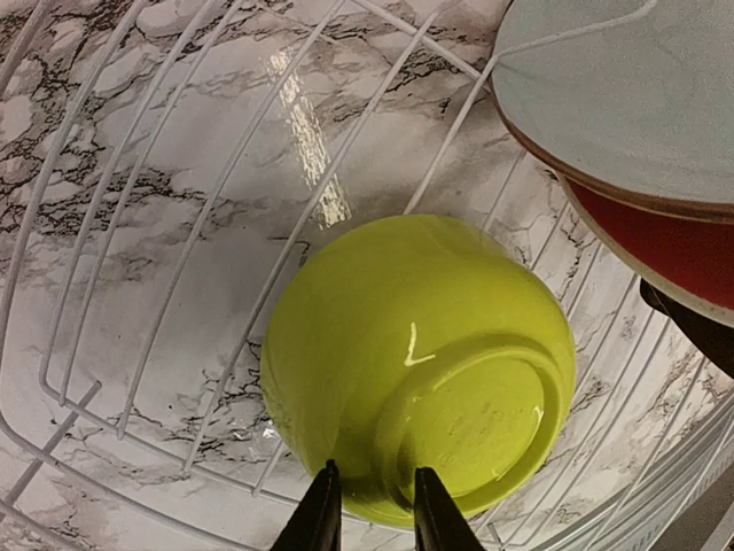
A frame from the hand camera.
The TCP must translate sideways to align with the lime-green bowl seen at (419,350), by 0.9 cm right.
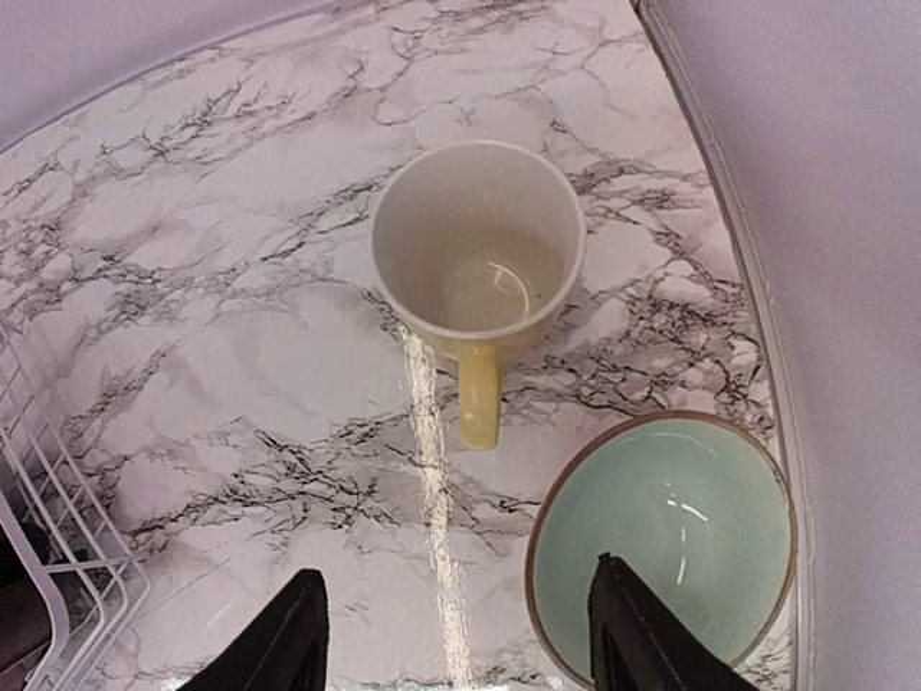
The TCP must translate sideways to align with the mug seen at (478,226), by 1.4 cm right.
